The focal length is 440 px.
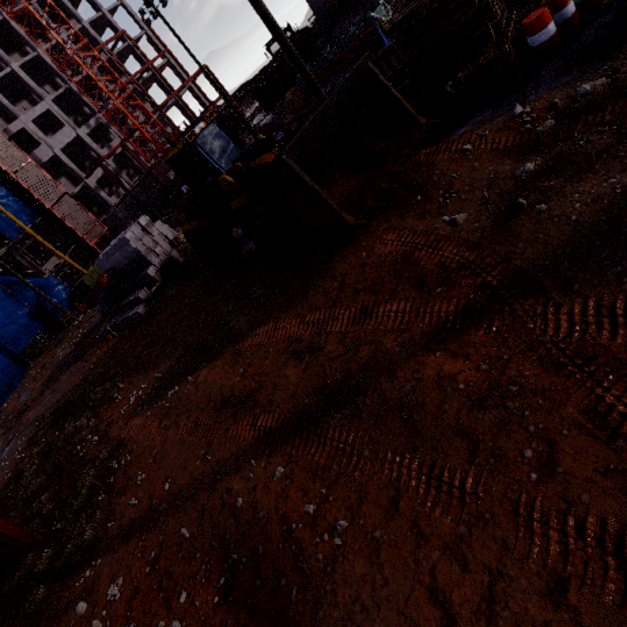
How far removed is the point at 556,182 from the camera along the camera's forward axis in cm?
754

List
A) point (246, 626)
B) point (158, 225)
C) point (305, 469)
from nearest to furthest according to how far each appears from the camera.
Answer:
1. point (246, 626)
2. point (305, 469)
3. point (158, 225)

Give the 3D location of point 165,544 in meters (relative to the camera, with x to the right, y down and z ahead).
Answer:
(-2.72, 4.25, 7.45)

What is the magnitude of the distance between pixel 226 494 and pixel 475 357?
15.1 feet

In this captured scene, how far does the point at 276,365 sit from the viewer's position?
9.15 meters

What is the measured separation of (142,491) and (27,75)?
58145 millimetres

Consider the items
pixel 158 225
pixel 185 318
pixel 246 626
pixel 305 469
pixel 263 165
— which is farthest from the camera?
pixel 158 225

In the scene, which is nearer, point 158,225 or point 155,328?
point 155,328

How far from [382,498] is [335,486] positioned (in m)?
0.81

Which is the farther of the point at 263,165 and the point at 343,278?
the point at 263,165

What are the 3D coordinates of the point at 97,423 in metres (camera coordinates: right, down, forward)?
(-7.42, 3.79, 14.04)

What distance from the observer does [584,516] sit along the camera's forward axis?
13.2 ft

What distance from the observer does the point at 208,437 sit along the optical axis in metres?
8.95

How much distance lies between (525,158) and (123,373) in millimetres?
14400

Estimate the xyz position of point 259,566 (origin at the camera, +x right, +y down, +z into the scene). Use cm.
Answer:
(-78, 360, 588)

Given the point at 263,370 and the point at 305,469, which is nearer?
the point at 305,469

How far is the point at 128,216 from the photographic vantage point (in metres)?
49.8

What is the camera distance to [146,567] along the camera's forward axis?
7331mm

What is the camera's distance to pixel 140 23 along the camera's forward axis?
5779cm

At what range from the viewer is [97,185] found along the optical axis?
4800 centimetres

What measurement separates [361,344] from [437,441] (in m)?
2.48

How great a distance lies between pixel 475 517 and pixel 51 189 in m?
47.8

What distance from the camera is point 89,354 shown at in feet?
75.1
